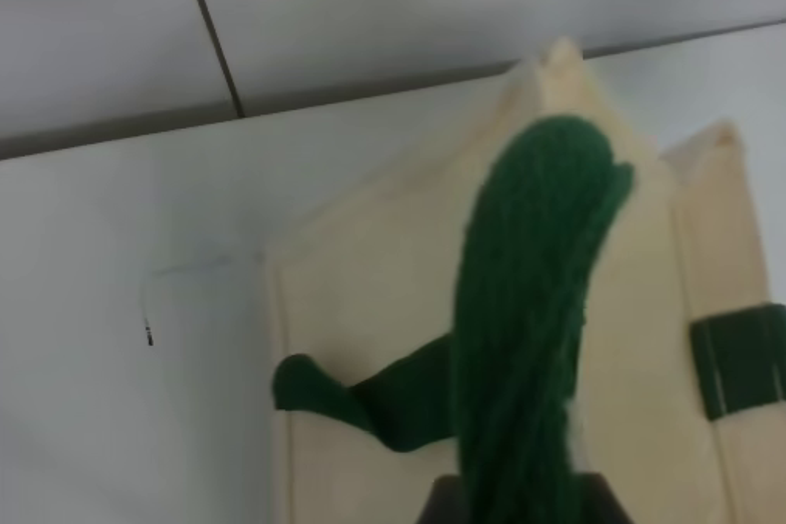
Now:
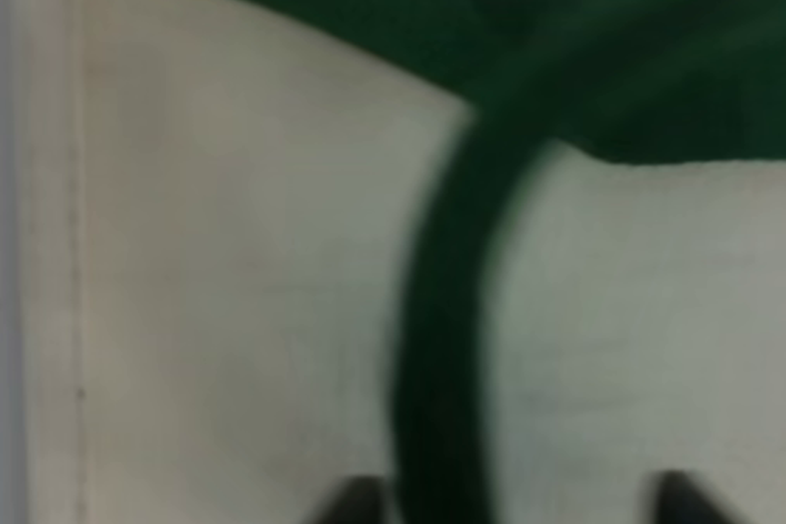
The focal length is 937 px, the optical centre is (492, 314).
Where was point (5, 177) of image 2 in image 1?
[242, 484]
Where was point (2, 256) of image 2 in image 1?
out of view
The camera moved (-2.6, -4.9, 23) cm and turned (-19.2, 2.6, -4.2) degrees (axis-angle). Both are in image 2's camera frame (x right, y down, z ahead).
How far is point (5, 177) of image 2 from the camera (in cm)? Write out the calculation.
Same point in image 1: (242, 484)
Lens distortion: small
Corrected for the turn = (242, 484) rotated by (19.2, -2.6, 4.2) degrees = (195, 147)
Disparity in x = 195 - 5 = 190 px
Pixels from centre = 195 - 492 = -297 px
Depth = (focal length · move right - pixels from centre · move ahead) / disparity = (937 · (-2.6) - (-297) · 23) / 190 = (-2436.2 - (-6831)) / 190 = 4394.8 / 190 = 23.1 cm
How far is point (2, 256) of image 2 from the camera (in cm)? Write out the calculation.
Same point in image 1: out of view, so can't triangulate
Estimated depth ≈ 23.4 cm
